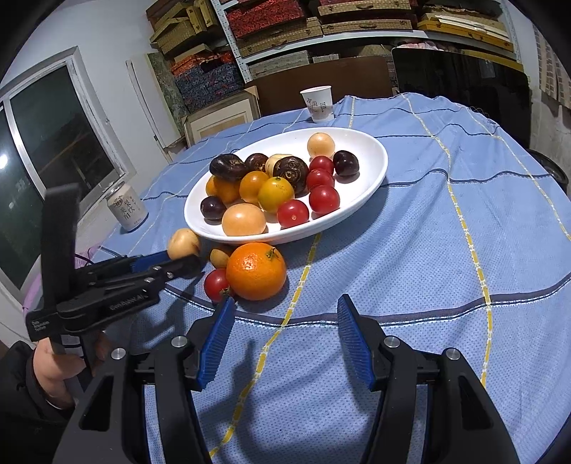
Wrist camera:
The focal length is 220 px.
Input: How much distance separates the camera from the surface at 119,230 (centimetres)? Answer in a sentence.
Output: Relative to the camera, the surface at 119,230 sits at a depth of 39.0 centimetres.
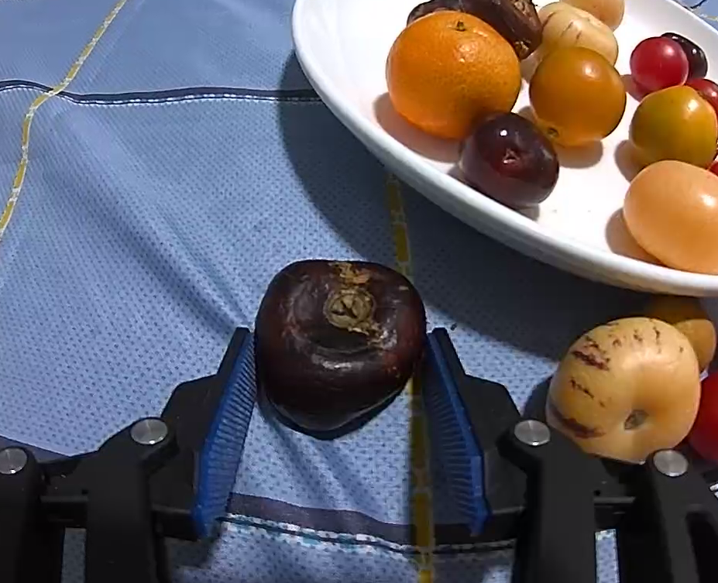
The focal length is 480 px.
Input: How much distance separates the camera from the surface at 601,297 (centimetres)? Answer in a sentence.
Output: Relative to the camera, the surface at 601,297 sits at a depth of 14.1 centimetres.
